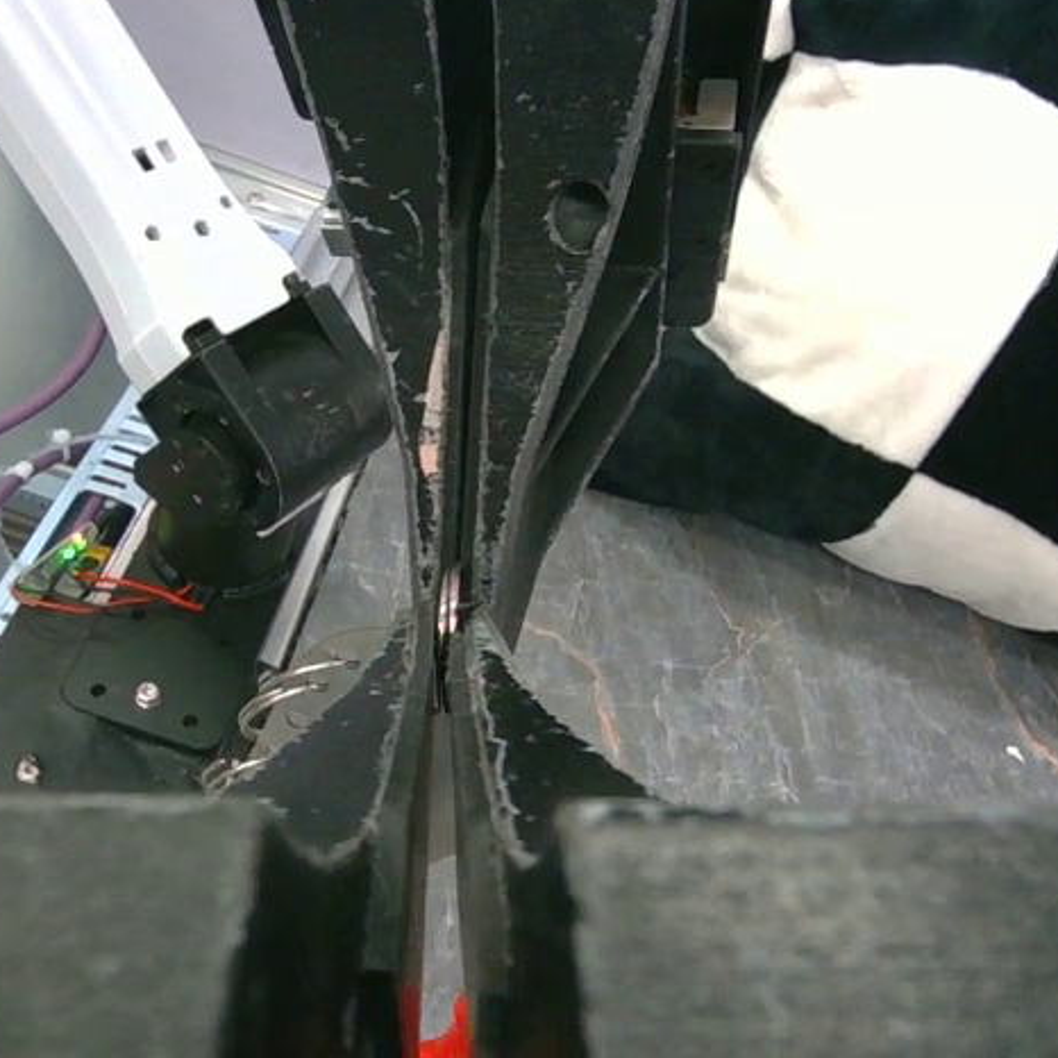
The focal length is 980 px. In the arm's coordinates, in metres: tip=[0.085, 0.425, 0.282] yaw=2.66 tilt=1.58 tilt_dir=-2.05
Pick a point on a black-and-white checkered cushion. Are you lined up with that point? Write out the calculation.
Black-and-white checkered cushion: at (1040, 382)
Where the gripper would land if lowered straight down: (241, 1029)
Error right in the image ≈ 0.292 m
Error up in the image ≈ 0.235 m
Image right, in the arm's axes = (cos(yaw), sin(yaw)) = (cos(2.66), sin(2.66)) = (-0.886, 0.463)
Image up, in the arm's axes = (-sin(yaw), cos(yaw)) = (-0.463, -0.886)
Move = error right × image right + error up × image up = 0.292 × (-0.886, 0.463) + 0.235 × (-0.463, -0.886) = (-0.368, -0.073) m
Target = tip + move = (0.085, 0.425) + (-0.368, -0.073) = (-0.283, 0.352) m
Length of the move = √((-0.368)² + (-0.073)²) = 0.375 m
Lined up (within 0.02 m)? 0.375 ≥ 0.02, so no
